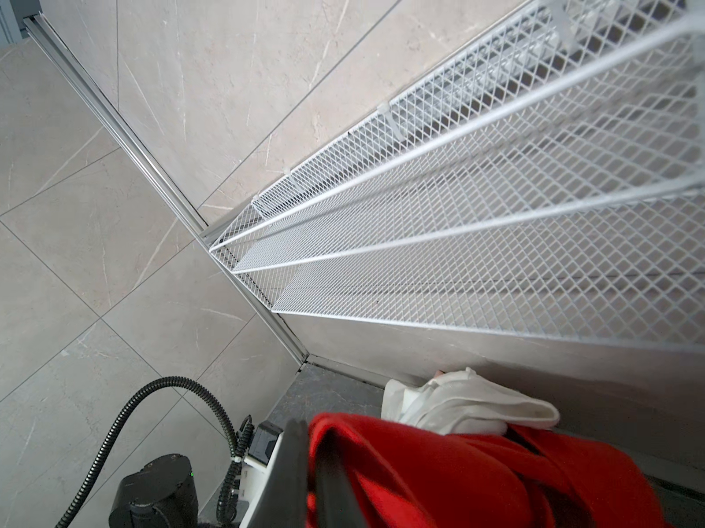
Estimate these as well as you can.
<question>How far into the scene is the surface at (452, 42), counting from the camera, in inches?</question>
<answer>8.8</answer>
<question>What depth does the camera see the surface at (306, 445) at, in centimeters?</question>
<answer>7.9</answer>
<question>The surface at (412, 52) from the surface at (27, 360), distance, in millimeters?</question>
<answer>787</answer>
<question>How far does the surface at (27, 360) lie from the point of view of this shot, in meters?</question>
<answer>0.484</answer>
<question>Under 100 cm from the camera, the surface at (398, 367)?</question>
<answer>Yes.</answer>
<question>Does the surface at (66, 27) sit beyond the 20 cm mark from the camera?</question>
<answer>Yes.</answer>
